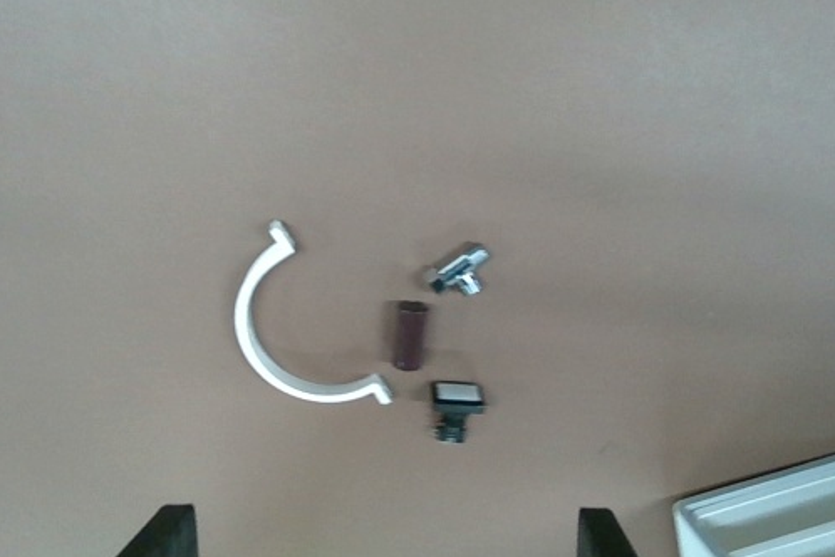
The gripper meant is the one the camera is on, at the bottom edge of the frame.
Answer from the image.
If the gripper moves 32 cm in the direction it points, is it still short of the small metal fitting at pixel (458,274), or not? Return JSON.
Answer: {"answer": true}
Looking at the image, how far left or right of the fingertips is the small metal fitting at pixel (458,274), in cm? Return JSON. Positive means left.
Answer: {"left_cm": -3.7}
